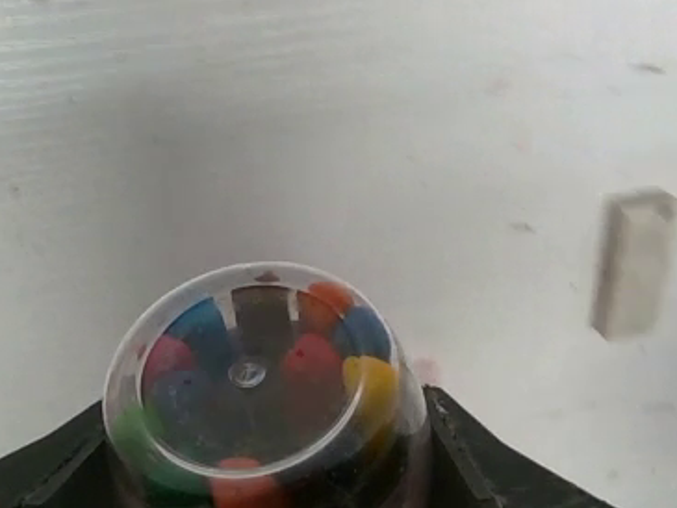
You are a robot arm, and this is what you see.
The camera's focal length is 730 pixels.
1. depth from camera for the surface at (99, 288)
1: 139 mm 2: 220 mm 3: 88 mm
2
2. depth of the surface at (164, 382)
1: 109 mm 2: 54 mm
1
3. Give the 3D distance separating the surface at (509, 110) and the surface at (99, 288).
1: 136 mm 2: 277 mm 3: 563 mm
1
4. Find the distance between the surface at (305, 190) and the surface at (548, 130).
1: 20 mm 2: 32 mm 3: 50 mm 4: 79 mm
4
